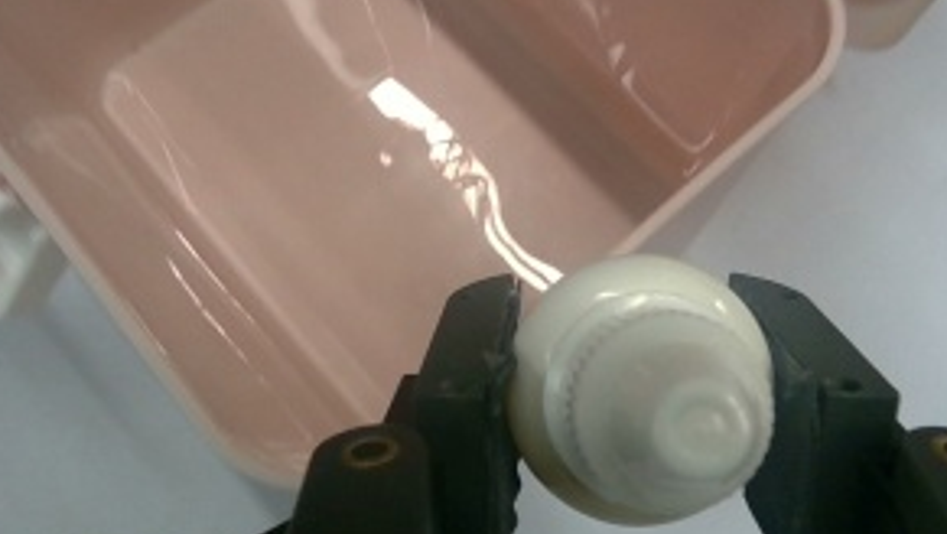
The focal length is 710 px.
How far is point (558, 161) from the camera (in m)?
0.276
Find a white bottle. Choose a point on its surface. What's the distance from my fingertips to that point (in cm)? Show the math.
Where the fingertips would meet: pixel (617, 333), depth ≈ 11.2 cm
White bottle: pixel (642, 385), depth ≈ 7.4 cm
Forward = object depth − fingertip depth = 7.4 − 11.2 = -3.8 cm
Right of the fingertips ≈ 0.0 cm
Down from the fingertips ≈ 0.3 cm
Distance = √(forward² + right² + down²) = √((-3.8)² + 0.0² + 0.3²) = 3.8 cm
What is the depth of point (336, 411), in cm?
24.9
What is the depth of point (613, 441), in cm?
7.5
